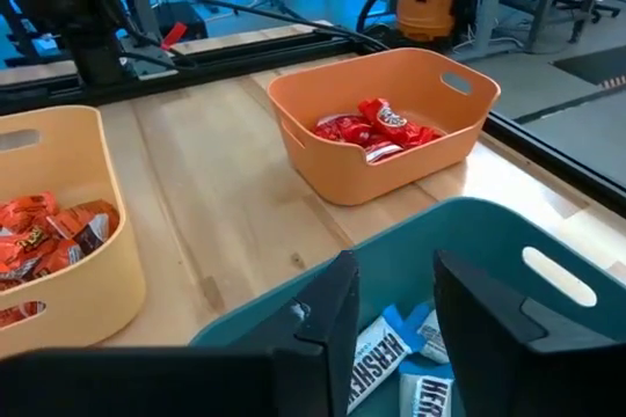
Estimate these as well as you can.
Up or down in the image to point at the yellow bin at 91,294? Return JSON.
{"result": "down"}
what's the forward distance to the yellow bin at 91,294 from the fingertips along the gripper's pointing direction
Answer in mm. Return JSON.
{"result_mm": 82}
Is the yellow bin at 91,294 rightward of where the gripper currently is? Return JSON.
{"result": false}
